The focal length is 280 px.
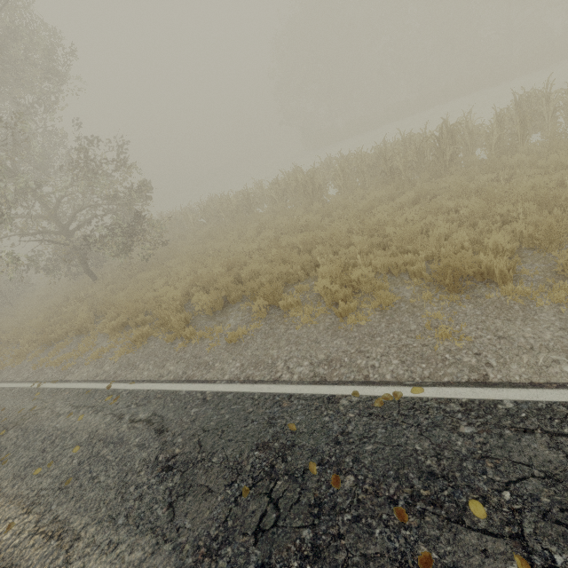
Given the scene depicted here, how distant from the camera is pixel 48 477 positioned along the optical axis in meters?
4.75

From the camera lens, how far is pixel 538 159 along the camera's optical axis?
8.69 m

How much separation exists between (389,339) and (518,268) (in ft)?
8.95

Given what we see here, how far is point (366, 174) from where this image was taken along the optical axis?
1302cm

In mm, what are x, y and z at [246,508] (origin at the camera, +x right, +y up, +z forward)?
(-424, -2518, 3191)

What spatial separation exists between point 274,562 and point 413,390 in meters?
2.39

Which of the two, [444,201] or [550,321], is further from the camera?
[444,201]

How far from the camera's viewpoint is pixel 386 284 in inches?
234

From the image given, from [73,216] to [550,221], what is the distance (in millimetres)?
18938

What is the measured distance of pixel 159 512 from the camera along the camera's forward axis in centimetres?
351

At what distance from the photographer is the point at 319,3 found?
1272 inches

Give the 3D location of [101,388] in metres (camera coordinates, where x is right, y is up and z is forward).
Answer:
(-4.29, -2.45, 6.68)

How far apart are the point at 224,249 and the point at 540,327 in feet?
35.1

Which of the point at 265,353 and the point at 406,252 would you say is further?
the point at 406,252

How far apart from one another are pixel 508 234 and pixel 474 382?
386 cm

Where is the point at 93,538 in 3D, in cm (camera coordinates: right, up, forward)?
(-237, -317, 354)

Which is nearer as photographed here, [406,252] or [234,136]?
[406,252]

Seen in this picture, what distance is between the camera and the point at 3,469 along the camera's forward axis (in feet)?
17.6

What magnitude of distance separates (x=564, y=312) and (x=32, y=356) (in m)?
15.1

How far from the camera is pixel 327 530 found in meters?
2.74

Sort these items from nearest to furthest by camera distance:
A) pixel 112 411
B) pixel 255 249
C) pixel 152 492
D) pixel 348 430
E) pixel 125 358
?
pixel 348 430, pixel 152 492, pixel 112 411, pixel 125 358, pixel 255 249

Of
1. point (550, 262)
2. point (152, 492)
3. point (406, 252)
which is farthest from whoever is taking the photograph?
point (406, 252)

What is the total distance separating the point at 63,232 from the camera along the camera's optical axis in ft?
49.4
